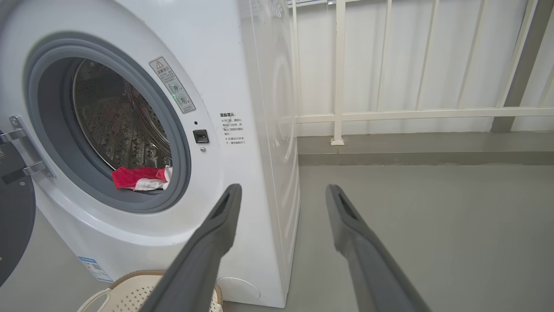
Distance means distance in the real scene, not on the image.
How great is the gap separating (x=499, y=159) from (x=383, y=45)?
2.630 ft

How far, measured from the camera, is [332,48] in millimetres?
1119

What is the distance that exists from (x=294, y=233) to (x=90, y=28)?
0.654 metres

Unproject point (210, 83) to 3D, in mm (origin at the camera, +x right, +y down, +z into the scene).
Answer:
(-87, -118, 278)

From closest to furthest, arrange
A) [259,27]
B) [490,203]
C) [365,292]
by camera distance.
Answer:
1. [365,292]
2. [259,27]
3. [490,203]

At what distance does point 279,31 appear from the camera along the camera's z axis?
17.73 inches

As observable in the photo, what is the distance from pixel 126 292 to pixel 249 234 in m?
0.385

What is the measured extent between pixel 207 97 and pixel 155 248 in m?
0.386

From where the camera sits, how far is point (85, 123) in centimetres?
49.6

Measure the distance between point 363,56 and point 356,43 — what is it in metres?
0.078

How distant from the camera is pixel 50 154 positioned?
0.424m

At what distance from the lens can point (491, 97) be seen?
103.8cm

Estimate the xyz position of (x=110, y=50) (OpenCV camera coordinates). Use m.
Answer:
(-0.240, -0.178, 0.297)

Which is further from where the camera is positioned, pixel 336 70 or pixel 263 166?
pixel 336 70

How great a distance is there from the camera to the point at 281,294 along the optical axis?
1.636 ft

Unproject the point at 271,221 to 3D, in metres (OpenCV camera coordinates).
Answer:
(-0.010, 0.087, 0.387)

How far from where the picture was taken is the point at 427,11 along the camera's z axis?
3.091 feet

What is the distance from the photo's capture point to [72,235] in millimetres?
536

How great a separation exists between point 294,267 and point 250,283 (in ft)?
0.661

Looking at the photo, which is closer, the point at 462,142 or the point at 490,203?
the point at 490,203

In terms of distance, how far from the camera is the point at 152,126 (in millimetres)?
781

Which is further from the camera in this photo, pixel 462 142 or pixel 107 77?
pixel 462 142

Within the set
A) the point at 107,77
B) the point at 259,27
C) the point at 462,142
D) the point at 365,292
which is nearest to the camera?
the point at 365,292
